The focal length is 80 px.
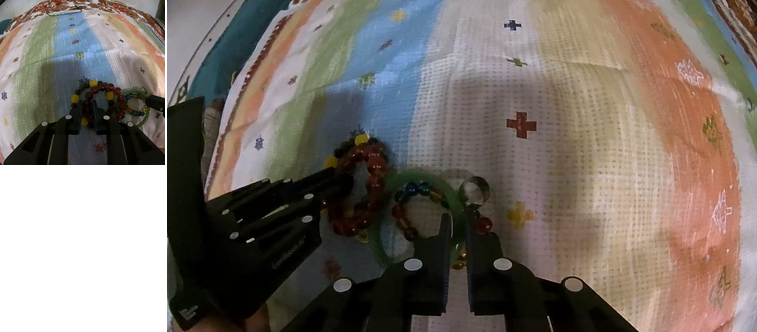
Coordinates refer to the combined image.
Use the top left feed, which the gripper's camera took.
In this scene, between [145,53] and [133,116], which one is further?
[145,53]

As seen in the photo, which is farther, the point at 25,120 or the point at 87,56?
the point at 87,56

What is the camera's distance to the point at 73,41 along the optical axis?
0.178 m

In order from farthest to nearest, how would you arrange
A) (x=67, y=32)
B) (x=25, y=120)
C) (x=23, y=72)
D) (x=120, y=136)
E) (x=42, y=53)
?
(x=67, y=32) → (x=42, y=53) → (x=23, y=72) → (x=25, y=120) → (x=120, y=136)

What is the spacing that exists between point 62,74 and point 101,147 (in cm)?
14.2

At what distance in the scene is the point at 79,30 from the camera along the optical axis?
7.98 inches

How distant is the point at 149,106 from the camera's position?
9.6 cm

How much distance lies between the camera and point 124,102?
106 mm

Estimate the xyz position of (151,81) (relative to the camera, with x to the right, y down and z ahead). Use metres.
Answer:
(0.169, -0.004, 0.134)

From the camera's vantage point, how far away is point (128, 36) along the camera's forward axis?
0.205 m

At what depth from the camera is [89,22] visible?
231mm

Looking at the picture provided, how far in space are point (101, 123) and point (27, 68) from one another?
0.175 m

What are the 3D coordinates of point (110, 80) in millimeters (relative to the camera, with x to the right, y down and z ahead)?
(51, -4, 135)

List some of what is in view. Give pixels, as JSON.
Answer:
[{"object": "dark-red round-bead bracelet", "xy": [102, 87]}]

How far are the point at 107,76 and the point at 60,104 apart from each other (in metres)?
0.096

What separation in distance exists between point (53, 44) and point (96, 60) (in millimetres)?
117

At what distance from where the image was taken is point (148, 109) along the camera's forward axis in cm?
10.8

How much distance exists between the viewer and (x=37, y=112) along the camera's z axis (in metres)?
0.108
